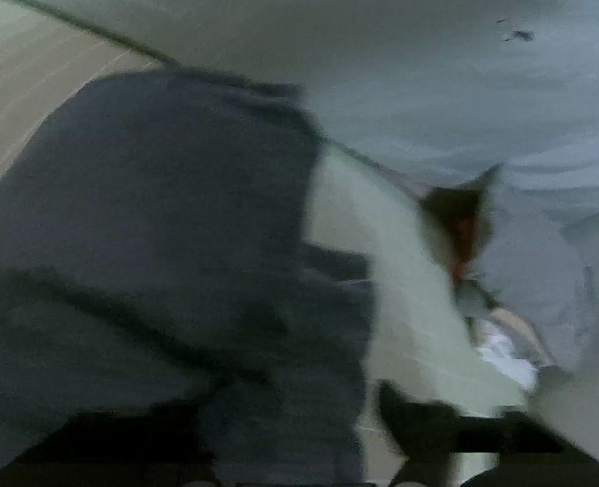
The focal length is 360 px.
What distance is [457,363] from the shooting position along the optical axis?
39.0 cm

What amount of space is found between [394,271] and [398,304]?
5.0 centimetres

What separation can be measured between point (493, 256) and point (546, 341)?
179mm

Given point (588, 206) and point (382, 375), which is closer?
point (382, 375)

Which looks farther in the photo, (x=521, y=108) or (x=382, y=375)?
(x=521, y=108)

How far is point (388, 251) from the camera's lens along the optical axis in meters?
0.430

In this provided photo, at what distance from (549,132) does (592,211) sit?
265 mm

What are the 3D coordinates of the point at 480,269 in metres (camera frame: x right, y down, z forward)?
(0.251, 0.028, 0.450)

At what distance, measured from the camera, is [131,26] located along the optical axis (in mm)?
354

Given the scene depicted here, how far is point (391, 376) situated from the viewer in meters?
0.296

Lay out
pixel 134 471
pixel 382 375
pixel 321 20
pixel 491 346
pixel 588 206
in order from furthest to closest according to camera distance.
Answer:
pixel 588 206, pixel 491 346, pixel 321 20, pixel 382 375, pixel 134 471

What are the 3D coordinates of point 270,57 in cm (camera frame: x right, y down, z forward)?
(-3.5, -23.1, 39.5)

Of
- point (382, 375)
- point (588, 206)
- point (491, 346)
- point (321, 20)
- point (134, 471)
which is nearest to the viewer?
point (134, 471)

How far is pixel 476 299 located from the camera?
1.473 feet

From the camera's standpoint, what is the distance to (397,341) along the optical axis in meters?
0.334

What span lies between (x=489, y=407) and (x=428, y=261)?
8.86 inches

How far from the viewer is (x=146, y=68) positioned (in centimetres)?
36.8

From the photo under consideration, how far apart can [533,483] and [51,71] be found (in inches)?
17.53

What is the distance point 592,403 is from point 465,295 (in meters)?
0.396

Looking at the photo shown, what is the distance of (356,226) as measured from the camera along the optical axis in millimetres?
417

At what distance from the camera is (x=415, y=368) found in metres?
0.327

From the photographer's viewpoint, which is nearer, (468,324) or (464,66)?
(464,66)

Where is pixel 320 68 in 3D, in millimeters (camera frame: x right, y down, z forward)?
(24, -220, 407)
